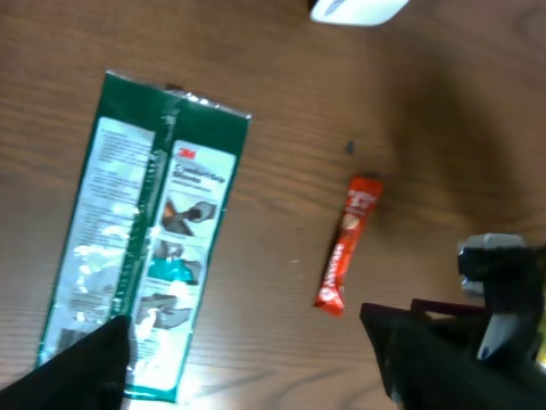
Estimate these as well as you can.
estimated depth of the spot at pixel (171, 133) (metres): 0.344
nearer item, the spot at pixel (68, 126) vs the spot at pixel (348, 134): spot at pixel (68, 126)
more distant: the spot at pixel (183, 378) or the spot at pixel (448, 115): spot at pixel (448, 115)
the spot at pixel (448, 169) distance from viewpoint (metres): 0.453
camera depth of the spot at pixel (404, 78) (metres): 0.421
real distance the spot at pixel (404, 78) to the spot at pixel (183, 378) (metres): 0.407
